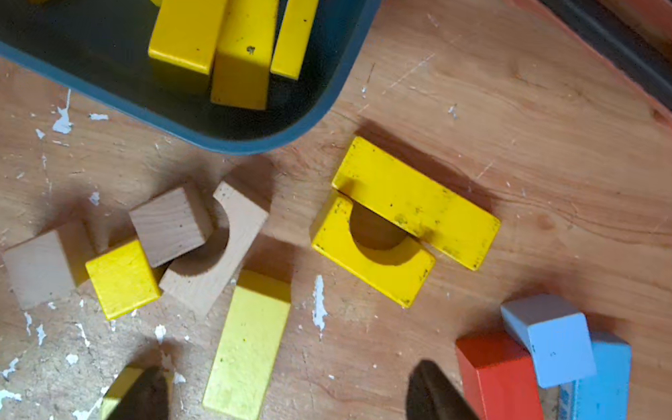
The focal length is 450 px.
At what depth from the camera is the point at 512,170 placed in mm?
269

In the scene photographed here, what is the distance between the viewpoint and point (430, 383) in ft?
0.318

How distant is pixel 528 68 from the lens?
262 mm

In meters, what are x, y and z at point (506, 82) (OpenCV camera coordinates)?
(0.096, -0.070, 0.262)

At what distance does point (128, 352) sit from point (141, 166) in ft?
0.322

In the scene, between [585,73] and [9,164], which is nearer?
[9,164]

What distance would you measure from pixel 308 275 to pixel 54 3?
202 mm

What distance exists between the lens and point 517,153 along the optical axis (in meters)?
0.268

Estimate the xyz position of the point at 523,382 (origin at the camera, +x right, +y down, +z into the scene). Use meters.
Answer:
(0.092, 0.077, 0.252)

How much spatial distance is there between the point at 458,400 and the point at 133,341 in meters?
0.222

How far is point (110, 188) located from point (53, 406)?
119 mm

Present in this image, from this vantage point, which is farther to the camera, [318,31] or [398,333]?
[398,333]

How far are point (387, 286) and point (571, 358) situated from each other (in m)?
0.097

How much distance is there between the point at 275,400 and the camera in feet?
0.894

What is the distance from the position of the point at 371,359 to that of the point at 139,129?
18.0cm

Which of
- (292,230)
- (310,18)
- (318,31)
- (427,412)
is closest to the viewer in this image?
(427,412)

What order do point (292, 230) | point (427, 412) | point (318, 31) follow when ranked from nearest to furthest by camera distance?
point (427, 412) < point (318, 31) < point (292, 230)

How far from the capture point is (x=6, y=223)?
24.5cm

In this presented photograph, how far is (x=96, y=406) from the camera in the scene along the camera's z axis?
0.263 meters

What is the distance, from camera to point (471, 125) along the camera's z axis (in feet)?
0.864

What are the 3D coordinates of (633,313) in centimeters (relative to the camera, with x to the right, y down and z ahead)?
(16.7, 5.1, 28.6)

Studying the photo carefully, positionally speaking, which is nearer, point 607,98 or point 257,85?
point 257,85

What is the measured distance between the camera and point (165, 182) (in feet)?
0.820
